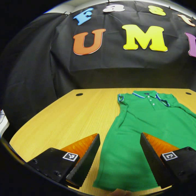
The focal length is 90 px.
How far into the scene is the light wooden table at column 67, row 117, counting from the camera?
about 13.8 inches
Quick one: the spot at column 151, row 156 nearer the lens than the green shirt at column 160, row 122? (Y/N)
Y
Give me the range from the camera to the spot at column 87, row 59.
about 25.0 inches
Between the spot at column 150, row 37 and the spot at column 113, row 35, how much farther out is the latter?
about 4.1 inches
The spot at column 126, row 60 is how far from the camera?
about 21.5 inches
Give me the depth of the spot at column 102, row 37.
about 21.3 inches
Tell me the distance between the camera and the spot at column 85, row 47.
about 24.1 inches
